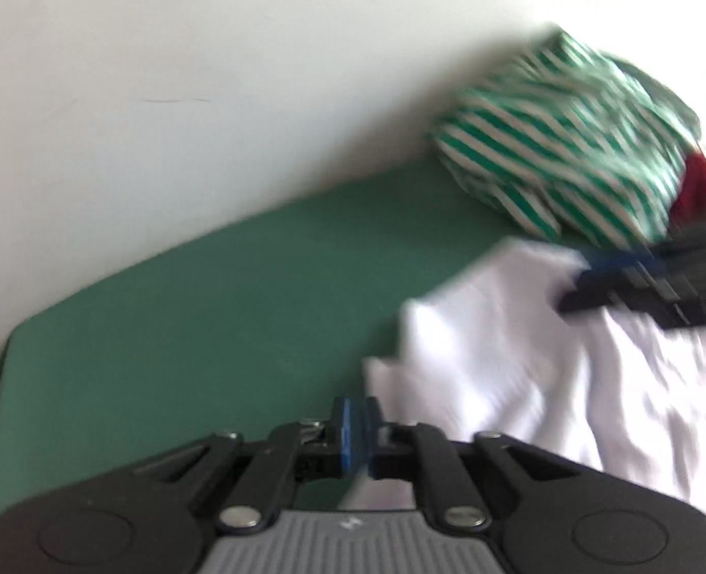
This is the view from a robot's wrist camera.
Q1. Could you estimate how far the surface at (412, 286) is from the camera? Answer in a sentence.
A1. Judging by eye, the surface at (412, 286) is 9.7 in from the camera.

Q2. Can you tell how far the surface at (515, 146) is from the camera? Answer in a sentence.
A2. Measured from the camera, the surface at (515, 146) is 10.6 in away.

Q3. Quick one: the surface at (184, 262) nearer the lens than the surface at (428, 318)? (Y/N)
A3. N.

Q4. Guess how far the surface at (397, 269) is from the lens. Answer in a sentence.
A4. The distance from the camera to the surface at (397, 269) comes out to 10.1 in.

Q5. Work out how far the surface at (472, 202) is from the camera's viewpoint. Answer in a sentence.
A5. The range from the camera to the surface at (472, 202) is 12.0 in.

Q6. distance camera the surface at (95, 88)
Tell me briefly.
A6. The depth at the surface at (95, 88) is 8.2 in.

Q7. Estimate the real-world distance between the surface at (428, 318) and the surface at (472, 202). Answer in a sentence.
A7. Measured point to point, the surface at (428, 318) and the surface at (472, 202) are 5.3 in apart.

